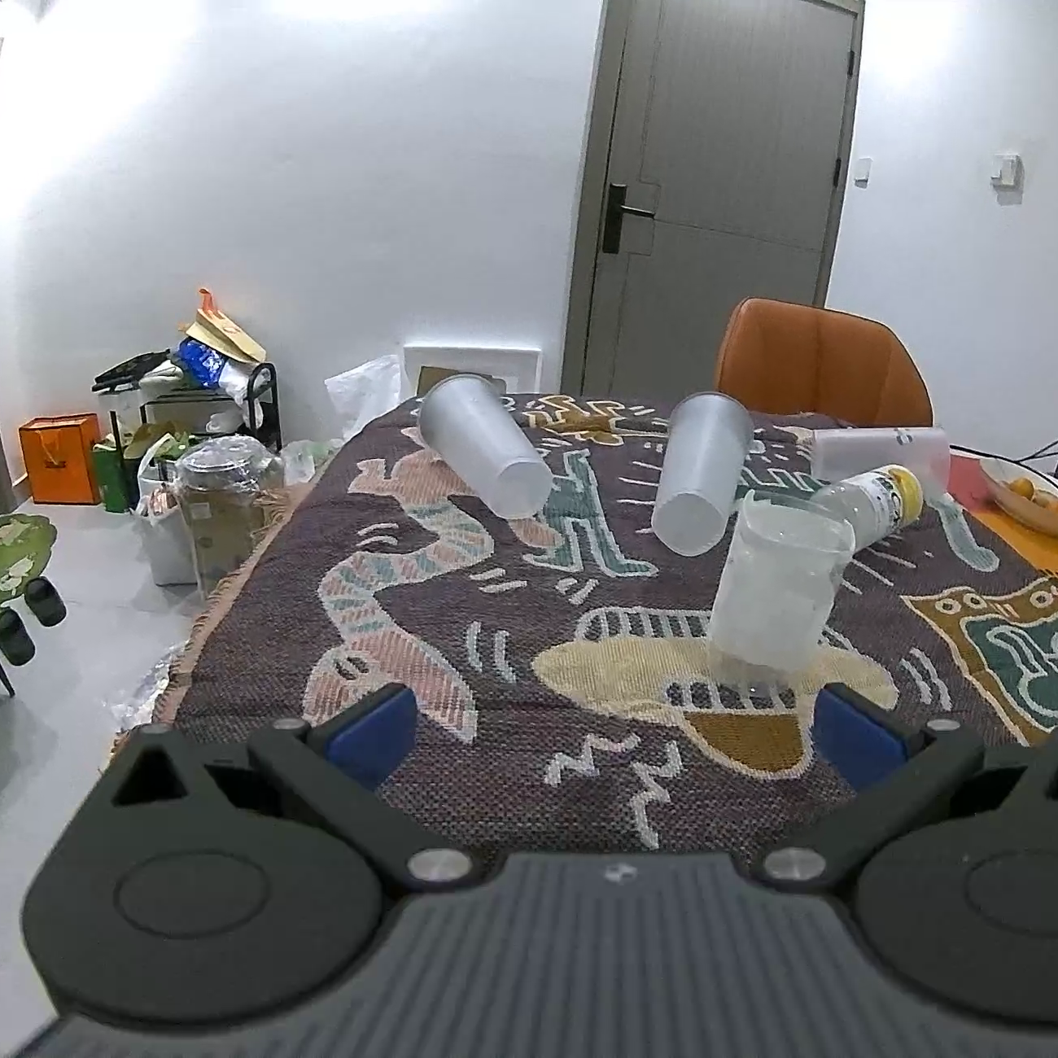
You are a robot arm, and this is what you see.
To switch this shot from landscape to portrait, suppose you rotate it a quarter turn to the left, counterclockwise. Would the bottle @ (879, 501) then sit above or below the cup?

Above.

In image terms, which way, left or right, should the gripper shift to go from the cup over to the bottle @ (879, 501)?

Right.

